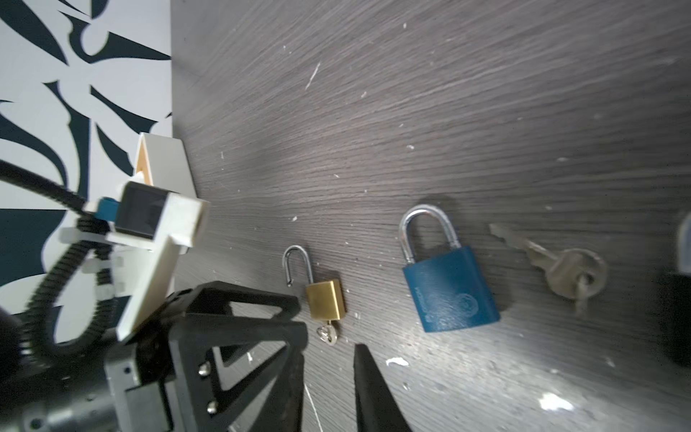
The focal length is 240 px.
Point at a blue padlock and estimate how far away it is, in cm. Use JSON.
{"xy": [448, 288], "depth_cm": 12.0}
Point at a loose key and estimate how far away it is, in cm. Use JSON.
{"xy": [553, 269], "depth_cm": 10.3}
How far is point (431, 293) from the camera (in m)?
0.126
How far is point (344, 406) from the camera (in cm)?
18.6
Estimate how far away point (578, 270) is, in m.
0.098
